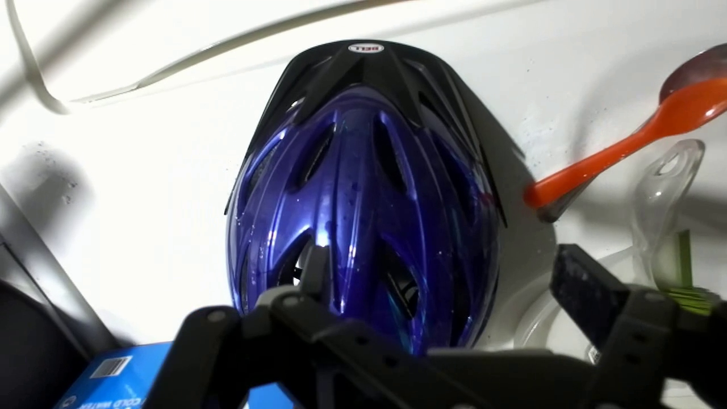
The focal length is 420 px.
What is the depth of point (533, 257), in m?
0.395
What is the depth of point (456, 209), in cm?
26.1
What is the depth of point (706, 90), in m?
0.297
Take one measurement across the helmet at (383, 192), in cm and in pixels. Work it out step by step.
Actual size ≈ 18.5 cm
Edges: (244, 160), (499, 220)
Size in pixels = sqrt((499 - 244)^2 + (220 - 160)^2) = 262 px
